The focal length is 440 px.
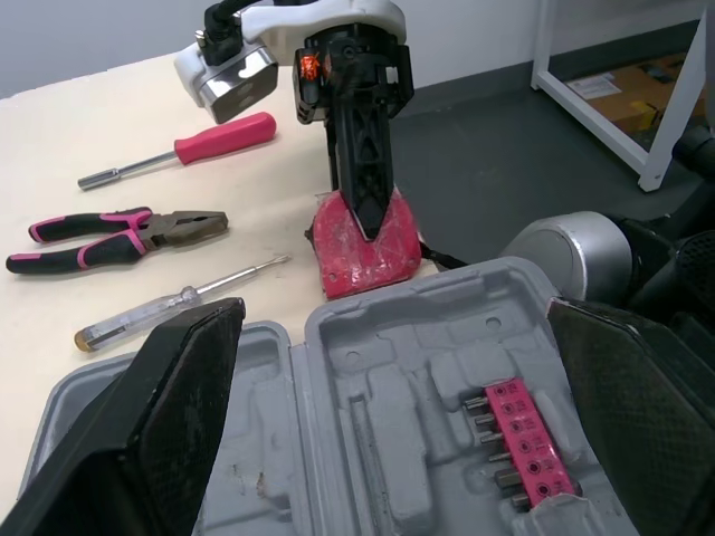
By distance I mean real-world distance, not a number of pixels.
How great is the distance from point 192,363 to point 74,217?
31.4 centimetres

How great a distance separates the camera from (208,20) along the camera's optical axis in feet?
0.675

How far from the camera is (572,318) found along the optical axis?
0.300 feet

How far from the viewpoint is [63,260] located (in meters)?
0.294

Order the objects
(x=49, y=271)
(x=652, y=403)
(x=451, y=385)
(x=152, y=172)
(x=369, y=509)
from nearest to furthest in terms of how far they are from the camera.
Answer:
(x=652, y=403) → (x=369, y=509) → (x=451, y=385) → (x=49, y=271) → (x=152, y=172)

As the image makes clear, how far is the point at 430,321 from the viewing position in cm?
22.6

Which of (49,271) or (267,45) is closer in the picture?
(267,45)

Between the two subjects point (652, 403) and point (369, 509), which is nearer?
point (652, 403)

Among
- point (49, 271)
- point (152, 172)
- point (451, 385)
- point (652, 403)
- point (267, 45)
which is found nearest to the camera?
point (652, 403)

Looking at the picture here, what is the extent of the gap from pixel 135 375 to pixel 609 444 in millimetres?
80

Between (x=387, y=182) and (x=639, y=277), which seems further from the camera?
(x=639, y=277)

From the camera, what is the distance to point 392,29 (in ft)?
0.710

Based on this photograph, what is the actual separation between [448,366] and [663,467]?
0.128 m

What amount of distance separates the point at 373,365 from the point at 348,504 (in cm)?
6.8

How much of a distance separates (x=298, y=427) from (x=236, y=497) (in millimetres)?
38

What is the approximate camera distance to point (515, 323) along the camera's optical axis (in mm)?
218

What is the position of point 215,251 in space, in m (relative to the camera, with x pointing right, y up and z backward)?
(-0.097, 0.012, -0.295)

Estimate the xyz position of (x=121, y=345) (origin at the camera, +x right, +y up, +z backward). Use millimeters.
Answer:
(-137, -43, -251)

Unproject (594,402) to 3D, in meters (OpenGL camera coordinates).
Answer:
(0.044, -0.025, -0.082)

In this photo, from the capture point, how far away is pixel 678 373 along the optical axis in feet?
0.208

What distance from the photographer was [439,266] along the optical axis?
25.7 cm

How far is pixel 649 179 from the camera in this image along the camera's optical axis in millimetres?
1286

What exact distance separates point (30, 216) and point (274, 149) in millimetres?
207
